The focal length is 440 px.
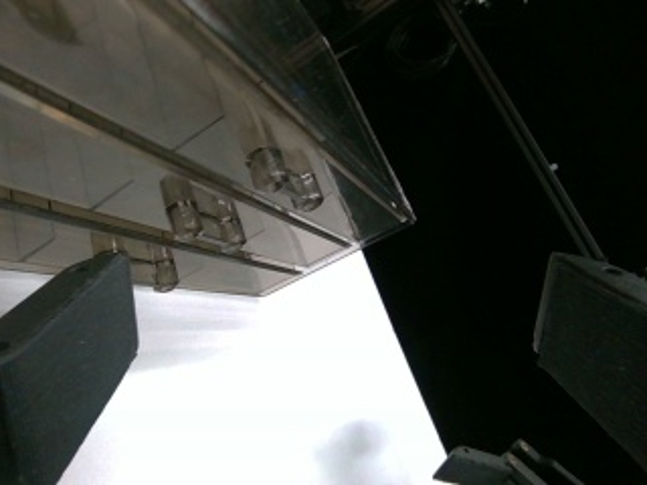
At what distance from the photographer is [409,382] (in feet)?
1.565

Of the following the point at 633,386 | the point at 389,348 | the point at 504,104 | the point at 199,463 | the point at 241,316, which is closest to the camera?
the point at 633,386

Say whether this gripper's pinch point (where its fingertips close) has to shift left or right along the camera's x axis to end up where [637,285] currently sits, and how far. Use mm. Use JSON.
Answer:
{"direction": "right", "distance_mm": 51}

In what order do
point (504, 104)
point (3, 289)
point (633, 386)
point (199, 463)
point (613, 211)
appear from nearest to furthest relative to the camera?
point (633, 386), point (3, 289), point (199, 463), point (613, 211), point (504, 104)

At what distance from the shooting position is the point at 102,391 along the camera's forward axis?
0.258ft

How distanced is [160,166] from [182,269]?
7.9 cm

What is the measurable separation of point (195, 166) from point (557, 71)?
129.2cm

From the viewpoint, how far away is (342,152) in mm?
147

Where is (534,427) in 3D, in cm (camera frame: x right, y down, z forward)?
(48.7, 42.8, 103.9)

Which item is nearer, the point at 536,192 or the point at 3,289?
the point at 3,289

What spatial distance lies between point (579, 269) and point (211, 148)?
0.297 feet

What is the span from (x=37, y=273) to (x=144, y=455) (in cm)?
7.4

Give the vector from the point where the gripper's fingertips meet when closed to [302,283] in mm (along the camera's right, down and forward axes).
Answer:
(-20, 25, 228)

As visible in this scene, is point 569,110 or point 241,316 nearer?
point 241,316

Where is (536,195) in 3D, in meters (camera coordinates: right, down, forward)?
(0.528, -0.118, 1.122)

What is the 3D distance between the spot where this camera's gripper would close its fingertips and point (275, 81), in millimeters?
49

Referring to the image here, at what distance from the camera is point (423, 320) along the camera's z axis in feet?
3.794

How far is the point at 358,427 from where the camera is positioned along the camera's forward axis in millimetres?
322

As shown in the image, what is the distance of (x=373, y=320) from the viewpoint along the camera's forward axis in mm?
462

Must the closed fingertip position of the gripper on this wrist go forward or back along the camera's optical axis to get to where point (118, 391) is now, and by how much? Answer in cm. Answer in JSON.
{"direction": "forward", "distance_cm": 4.0}

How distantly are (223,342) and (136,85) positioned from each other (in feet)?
0.517

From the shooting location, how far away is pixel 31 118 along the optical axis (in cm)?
8.6

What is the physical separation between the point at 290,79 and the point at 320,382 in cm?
23.4

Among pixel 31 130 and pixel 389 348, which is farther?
pixel 389 348

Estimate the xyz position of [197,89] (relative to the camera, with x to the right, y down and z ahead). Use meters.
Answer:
(-0.028, -0.034, 0.097)

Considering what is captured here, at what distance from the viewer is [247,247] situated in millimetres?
190

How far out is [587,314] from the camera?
8.2 centimetres
